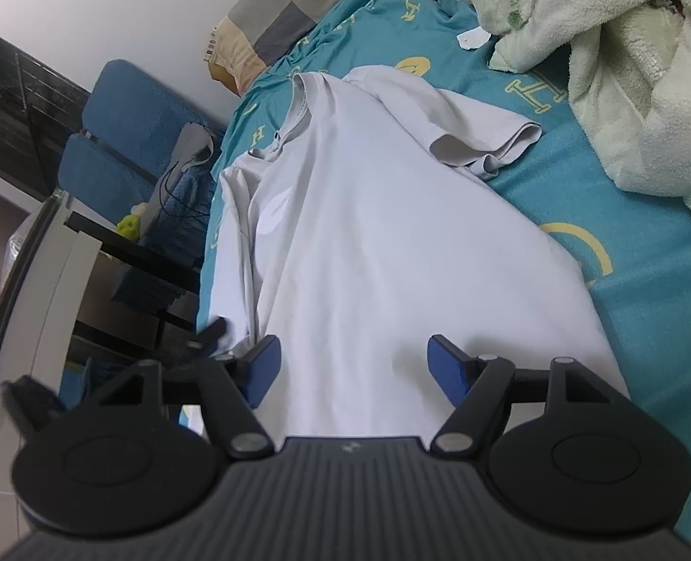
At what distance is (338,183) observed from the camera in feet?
1.030

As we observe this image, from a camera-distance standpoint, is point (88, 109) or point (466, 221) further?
point (88, 109)

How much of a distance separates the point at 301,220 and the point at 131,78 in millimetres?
1261

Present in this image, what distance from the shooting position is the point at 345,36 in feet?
1.736

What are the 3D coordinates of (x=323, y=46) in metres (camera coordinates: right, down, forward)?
(-0.047, -0.466, 0.586)

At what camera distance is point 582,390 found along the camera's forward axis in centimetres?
7.2

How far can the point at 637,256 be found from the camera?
0.142 meters

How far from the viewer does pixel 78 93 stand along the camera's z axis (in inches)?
39.83

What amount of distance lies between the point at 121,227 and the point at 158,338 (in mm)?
926

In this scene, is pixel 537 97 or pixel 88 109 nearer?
pixel 537 97

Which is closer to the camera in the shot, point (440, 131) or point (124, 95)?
point (440, 131)

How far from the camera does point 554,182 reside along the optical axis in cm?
19.5

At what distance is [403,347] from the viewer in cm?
20.9

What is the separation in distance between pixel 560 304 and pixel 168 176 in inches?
49.78

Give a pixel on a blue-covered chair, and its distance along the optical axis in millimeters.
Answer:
[126,123], 1116 millimeters

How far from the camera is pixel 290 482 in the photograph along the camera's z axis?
49 mm

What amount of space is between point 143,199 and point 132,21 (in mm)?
763

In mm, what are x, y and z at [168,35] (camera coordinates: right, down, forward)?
(-653, -873, 911)
